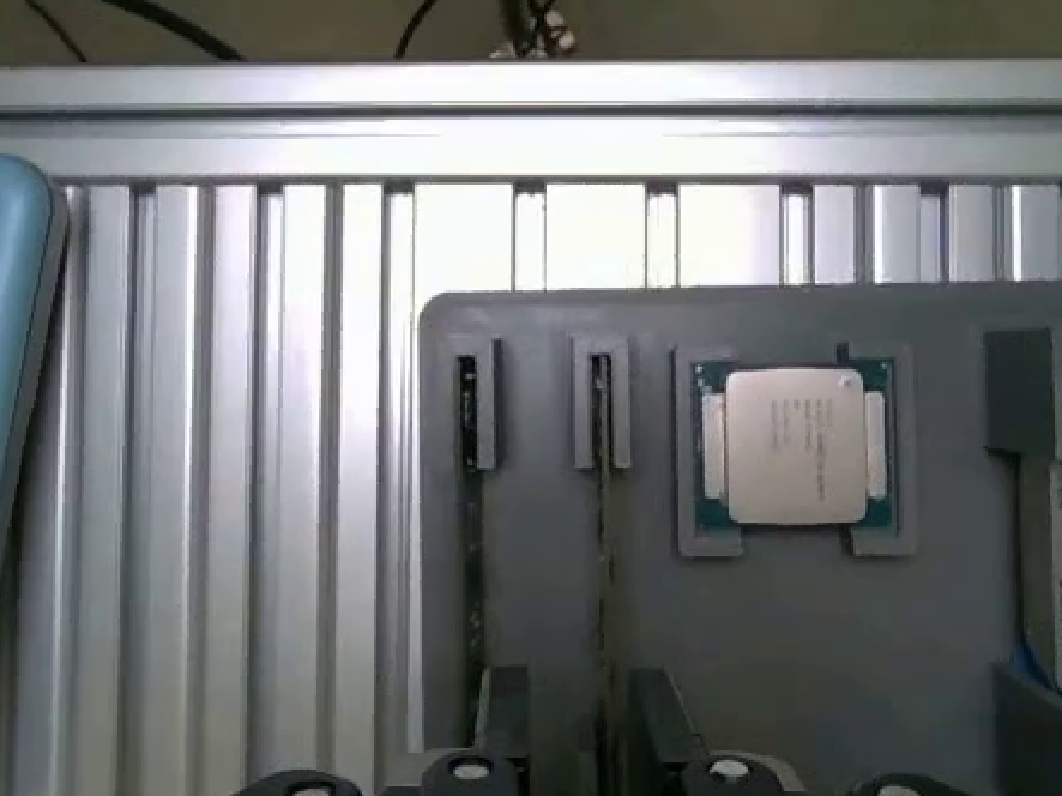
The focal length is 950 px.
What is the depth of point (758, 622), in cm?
26.7
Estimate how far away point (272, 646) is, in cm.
28.1
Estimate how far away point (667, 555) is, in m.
0.270
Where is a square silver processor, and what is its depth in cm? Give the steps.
Position in the image: (799, 473)
Edges: (797, 368), (797, 523)
Apparent size = 523 - 368 = 155 px
Real size ≈ 4.2 cm
Distance = focal length × real size / apparent size = 950 × 4.2 / 155 = 25.7 cm
